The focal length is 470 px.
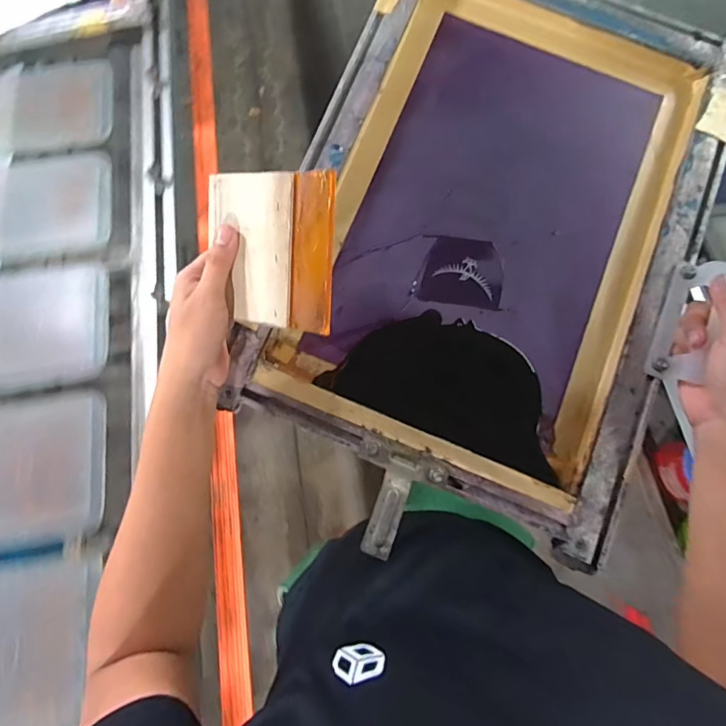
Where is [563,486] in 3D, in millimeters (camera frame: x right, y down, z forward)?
(188, 112, 472)

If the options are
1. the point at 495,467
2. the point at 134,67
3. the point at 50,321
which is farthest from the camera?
the point at 134,67

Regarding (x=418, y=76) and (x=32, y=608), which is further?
(x=32, y=608)

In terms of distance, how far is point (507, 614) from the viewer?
0.32 m

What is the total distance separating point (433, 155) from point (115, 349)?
0.62 m

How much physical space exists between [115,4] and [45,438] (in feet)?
2.64

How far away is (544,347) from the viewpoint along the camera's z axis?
0.48m

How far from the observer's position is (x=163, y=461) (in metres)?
0.37

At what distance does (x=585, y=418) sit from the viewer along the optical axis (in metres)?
0.47

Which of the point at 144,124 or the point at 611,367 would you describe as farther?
the point at 144,124

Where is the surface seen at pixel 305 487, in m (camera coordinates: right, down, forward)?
(-0.176, 0.356, 1.428)

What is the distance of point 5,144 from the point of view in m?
0.79

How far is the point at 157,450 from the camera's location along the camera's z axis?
371mm

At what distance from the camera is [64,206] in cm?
79.0

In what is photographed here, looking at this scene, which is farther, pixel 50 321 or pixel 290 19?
pixel 290 19

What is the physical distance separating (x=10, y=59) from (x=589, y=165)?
1102 millimetres

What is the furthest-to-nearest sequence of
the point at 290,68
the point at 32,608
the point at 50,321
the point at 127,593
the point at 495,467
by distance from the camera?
the point at 290,68, the point at 50,321, the point at 32,608, the point at 495,467, the point at 127,593

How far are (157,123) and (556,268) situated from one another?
0.73 meters

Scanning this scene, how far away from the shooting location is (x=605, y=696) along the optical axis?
24.7cm

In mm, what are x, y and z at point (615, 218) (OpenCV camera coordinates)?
(263, -154, 486)

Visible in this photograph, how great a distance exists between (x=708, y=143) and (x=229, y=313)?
0.50 meters

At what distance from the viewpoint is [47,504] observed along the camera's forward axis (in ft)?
2.19

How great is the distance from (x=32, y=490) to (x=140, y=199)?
19.09 inches
